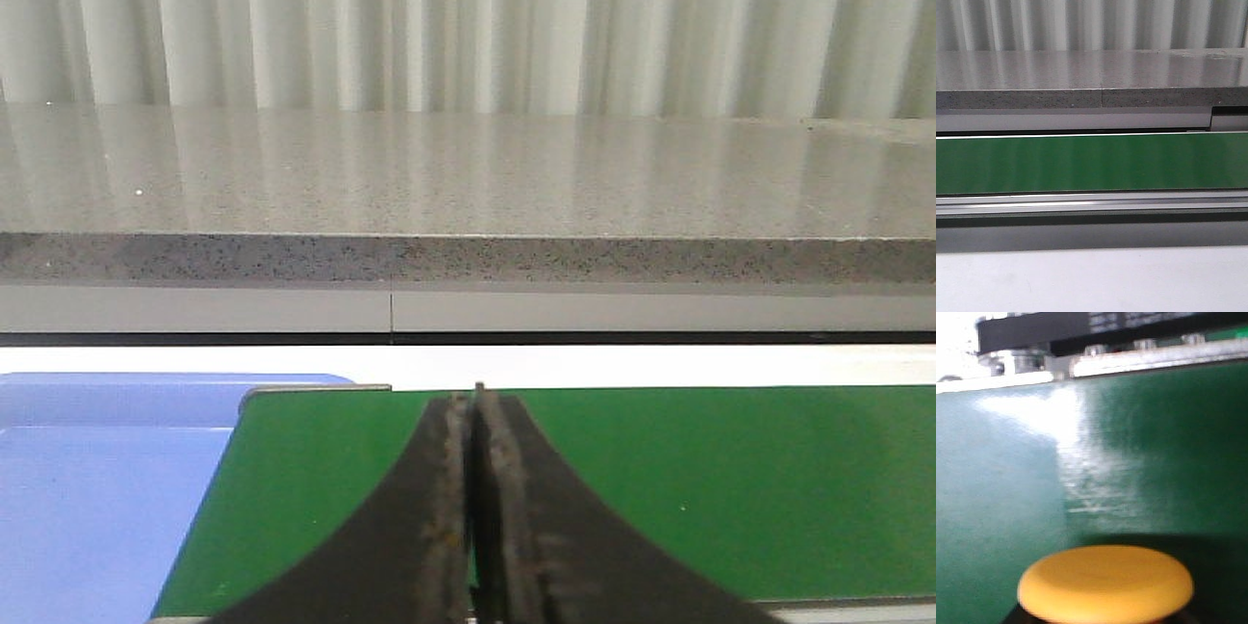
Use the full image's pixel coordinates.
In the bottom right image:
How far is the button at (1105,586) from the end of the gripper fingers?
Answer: Roughly 2.9 centimeters
